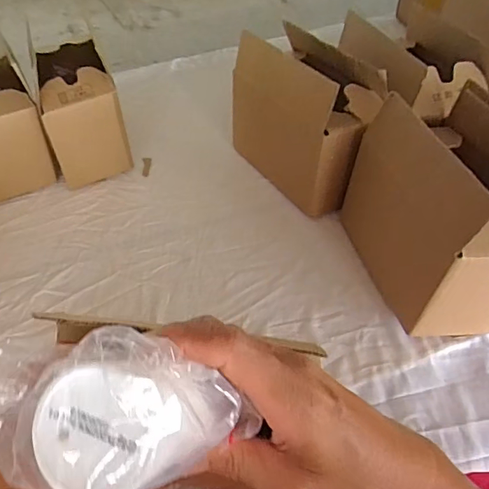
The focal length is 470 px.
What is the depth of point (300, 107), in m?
0.523
